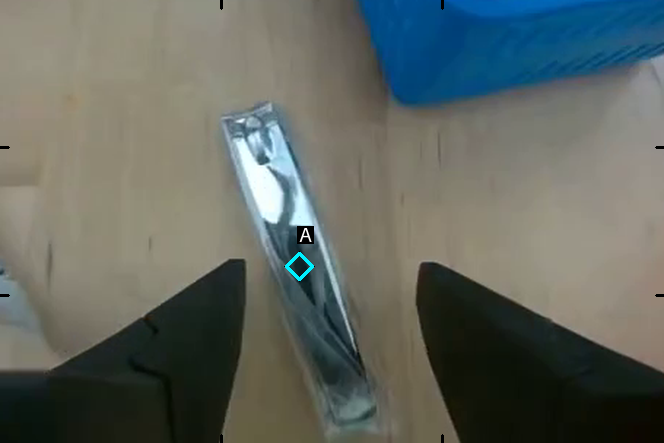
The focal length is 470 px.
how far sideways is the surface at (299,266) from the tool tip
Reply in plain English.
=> My estimate is 1.0 centimetres left.
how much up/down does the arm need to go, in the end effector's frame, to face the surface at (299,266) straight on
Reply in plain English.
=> Should be 0.3 centimetres up.
